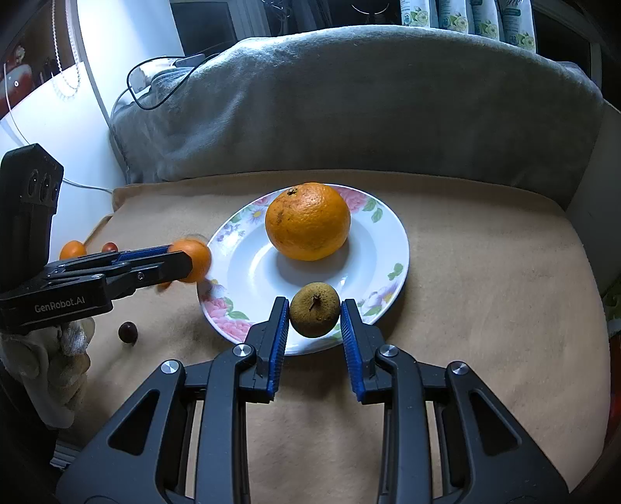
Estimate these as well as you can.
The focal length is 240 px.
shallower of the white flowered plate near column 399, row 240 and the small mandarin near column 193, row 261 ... the small mandarin
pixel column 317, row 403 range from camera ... 133 mm
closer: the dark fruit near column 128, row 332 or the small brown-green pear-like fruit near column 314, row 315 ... the small brown-green pear-like fruit
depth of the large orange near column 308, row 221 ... 178 mm
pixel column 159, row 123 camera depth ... 291 mm
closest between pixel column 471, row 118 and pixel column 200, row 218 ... pixel column 471, row 118
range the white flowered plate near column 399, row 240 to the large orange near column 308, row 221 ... 73 mm
